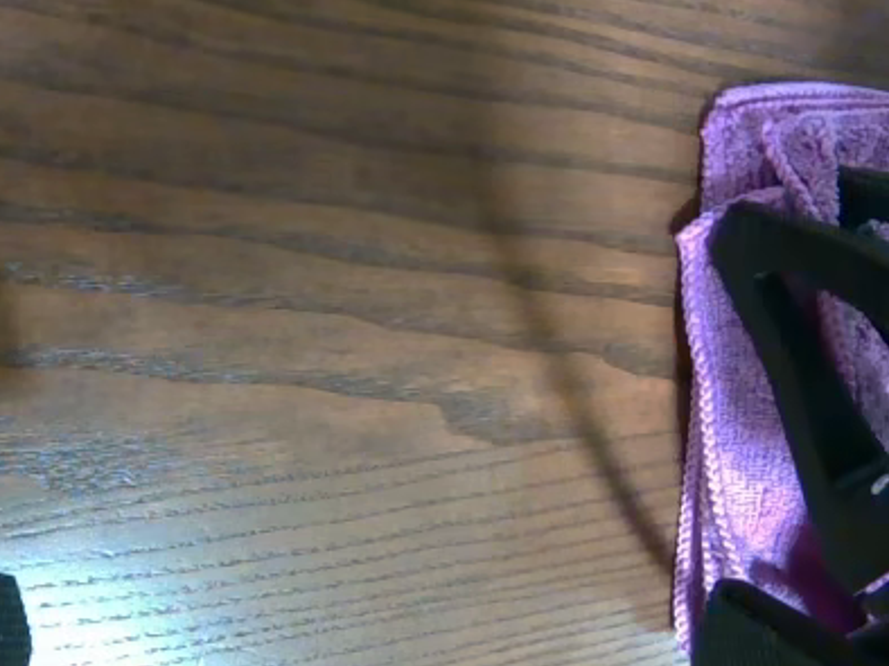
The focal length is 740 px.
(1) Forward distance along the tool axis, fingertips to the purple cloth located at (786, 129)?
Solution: 11.0 cm
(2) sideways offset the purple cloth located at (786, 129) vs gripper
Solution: Right: 10.4 cm
